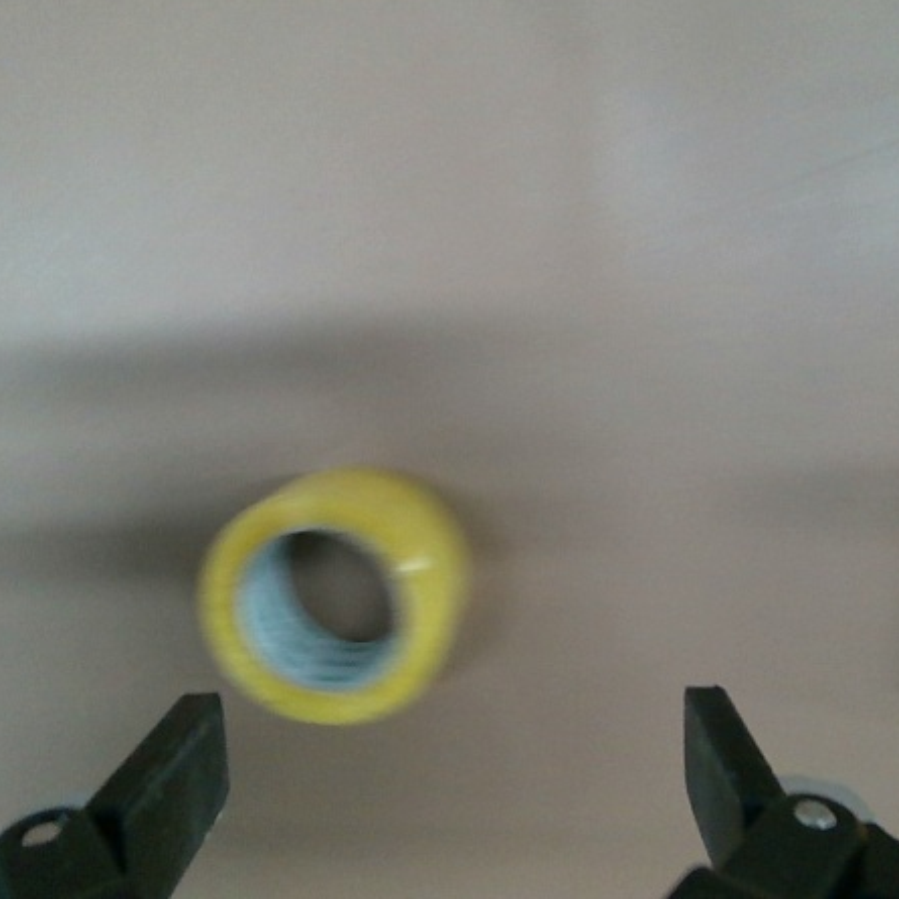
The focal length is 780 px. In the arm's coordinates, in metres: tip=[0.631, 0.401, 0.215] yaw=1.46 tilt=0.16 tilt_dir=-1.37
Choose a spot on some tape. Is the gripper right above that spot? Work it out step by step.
Tape: pixel (310, 675)
Spot straight below the gripper: (549, 470)
Error right in the image ≈ -0.101 m
Error up in the image ≈ -0.081 m
Image right, in the arm's axes = (cos(yaw), sin(yaw)) = (cos(1.46), sin(1.46)) = (0.111, 0.994)
Image up, in the arm's axes = (-sin(yaw), cos(yaw)) = (-0.994, 0.111)
Move = error right × image right + error up × image up = -0.101 × (0.111, 0.994) + (-0.081) × (-0.994, 0.111) = (0.069, -0.109) m
Goal = tip + move = (0.631, 0.401) + (0.069, -0.109) = (0.700, 0.292) m
Distance to move = √(0.069² + (-0.109)²) = 0.129 m
Lined up (within 0.02 m)? 0.129 ≥ 0.02, so no
